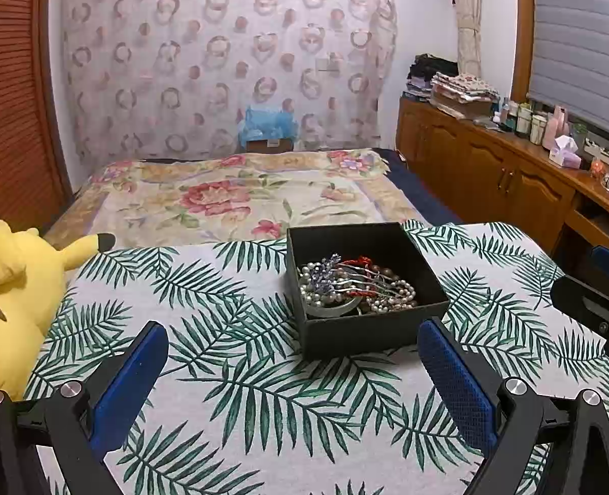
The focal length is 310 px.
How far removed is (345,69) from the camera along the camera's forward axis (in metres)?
1.86

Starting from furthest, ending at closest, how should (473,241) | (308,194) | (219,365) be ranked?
(308,194) > (473,241) > (219,365)

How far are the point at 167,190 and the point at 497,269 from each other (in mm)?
1161

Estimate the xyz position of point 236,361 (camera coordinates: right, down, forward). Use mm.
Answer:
(-59, 101, 257)

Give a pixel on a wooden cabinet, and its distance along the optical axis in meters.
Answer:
(497, 179), 1.323 meters

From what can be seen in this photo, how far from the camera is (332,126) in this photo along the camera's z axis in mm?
2074

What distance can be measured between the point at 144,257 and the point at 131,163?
1.17 metres

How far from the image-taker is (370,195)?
1.17 metres

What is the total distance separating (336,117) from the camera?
2.04 meters

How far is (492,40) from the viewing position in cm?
144.9

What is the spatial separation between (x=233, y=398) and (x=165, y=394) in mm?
58

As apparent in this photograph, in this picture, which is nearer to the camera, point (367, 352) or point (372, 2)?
point (367, 352)

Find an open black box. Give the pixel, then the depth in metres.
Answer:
(375,336), 0.253 metres

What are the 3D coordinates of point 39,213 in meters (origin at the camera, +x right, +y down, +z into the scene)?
(-0.985, -0.114, 0.845)

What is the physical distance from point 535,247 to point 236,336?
0.47 m

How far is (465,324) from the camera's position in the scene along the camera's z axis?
11.65 inches

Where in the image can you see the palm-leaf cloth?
(244,396)

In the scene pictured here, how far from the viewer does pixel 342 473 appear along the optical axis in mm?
180

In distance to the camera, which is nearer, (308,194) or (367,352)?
(367,352)

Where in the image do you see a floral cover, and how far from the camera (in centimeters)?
[233, 198], 110.8 centimeters

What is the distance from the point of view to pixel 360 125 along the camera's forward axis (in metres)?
2.10
